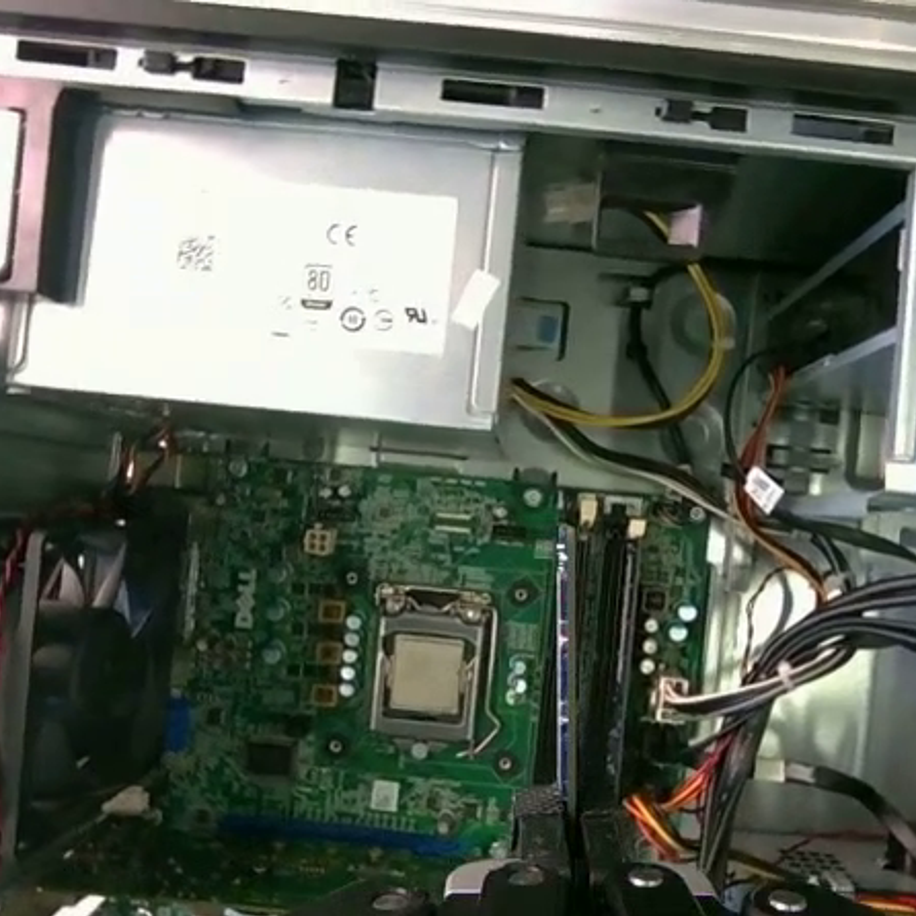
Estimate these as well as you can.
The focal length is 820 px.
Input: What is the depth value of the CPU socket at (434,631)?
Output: I'd estimate 35.5 cm.
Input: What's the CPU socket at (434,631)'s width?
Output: About 4.7 cm across.
